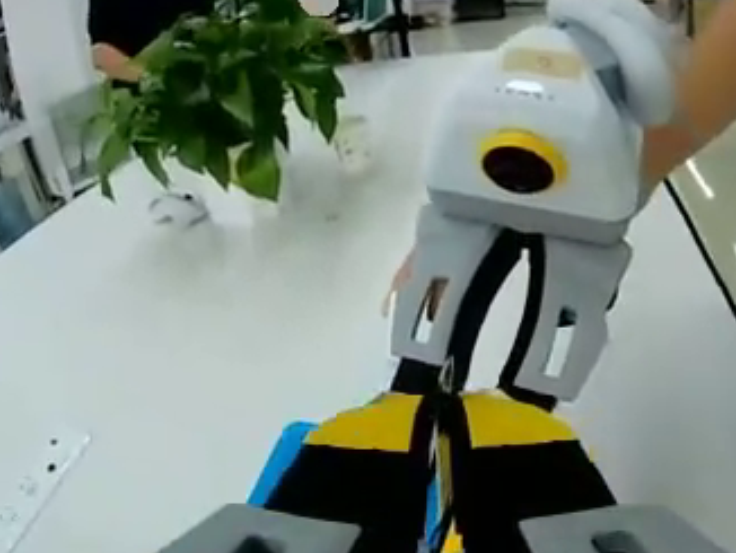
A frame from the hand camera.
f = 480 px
Q1. Find the distance between point 77,229 and the camera. I need it in centimeters.
A1. 81.1 cm

Q2. Find the distance between point 303,125 and the camera. I need it in centimeters.
A2. 108.7 cm

Q3. Find the distance between point 710,416 and the camera. I need it in centimeters.
A3. 28.3 cm

Q4. Find the distance between point 91,420 and the camera. I need it in centimeters.
A4. 40.7 cm

Q5. Find the distance between point 725,186 and the camera. I need it in centimeters.
A5. 178.6 cm

